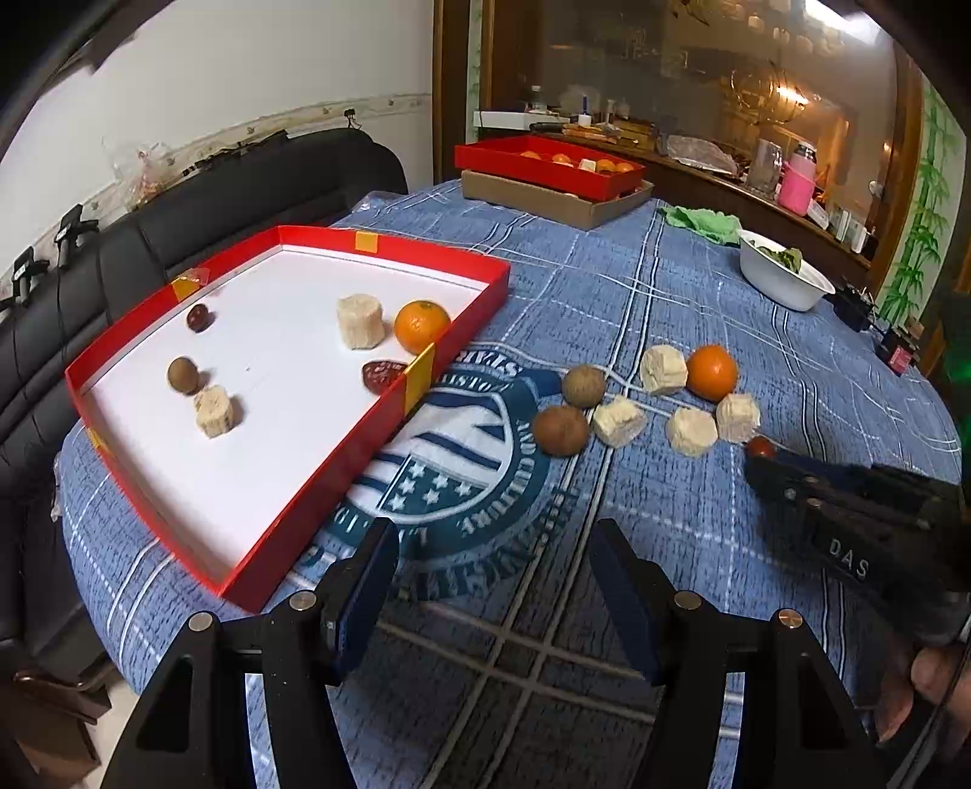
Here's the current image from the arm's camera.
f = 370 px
Which is closer to where the photo was taken from, the white bowl @ [774, 278] or the brown round fruit @ [561, 431]?
Answer:
brown round fruit
Does the brown round fruit @ [561, 431] fit in 1 centimeter of space side to side?
Answer:
no
Between the red-rimmed white tray @ [237, 502] and the red tray @ [497, 157], which is at greater depth?
Answer:
red tray
